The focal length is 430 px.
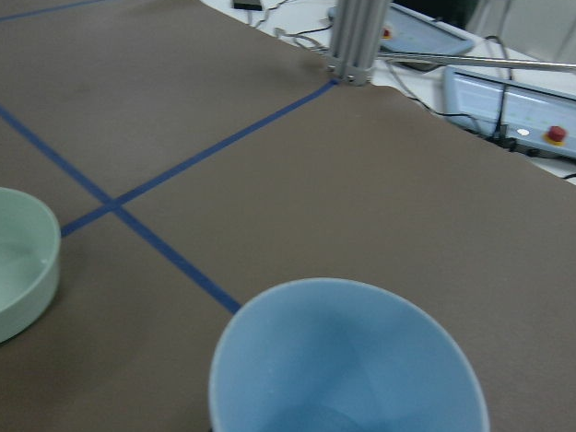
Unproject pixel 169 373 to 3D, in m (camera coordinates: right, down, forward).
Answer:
(-0.077, 0.102, 0.277)

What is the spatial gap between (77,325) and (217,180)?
184 millimetres

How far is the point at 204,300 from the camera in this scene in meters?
0.32

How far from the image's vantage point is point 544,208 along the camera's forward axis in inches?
18.04

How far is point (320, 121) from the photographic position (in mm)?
521

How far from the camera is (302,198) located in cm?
41.7

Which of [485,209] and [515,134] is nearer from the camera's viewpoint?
[485,209]

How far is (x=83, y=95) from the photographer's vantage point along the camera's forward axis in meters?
0.49

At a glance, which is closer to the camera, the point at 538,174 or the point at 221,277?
the point at 221,277

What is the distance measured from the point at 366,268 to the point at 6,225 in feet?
0.94

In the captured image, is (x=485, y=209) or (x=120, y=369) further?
(x=485, y=209)

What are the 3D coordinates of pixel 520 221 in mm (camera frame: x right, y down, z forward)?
(239, 6, 437)

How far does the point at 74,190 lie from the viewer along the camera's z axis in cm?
38.3

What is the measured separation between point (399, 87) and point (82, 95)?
0.56 m

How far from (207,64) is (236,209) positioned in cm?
28.7

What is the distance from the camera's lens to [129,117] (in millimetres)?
473

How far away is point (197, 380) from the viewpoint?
10.87 inches

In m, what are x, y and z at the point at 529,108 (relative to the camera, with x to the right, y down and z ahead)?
(0.440, -0.197, 0.770)

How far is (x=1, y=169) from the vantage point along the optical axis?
38.7 cm

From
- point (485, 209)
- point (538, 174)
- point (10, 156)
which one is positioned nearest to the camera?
point (10, 156)

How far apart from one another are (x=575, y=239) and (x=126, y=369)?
431mm

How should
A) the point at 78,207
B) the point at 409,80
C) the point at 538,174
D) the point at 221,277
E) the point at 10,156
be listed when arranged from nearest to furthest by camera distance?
the point at 221,277, the point at 78,207, the point at 10,156, the point at 538,174, the point at 409,80

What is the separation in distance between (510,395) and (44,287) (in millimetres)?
328
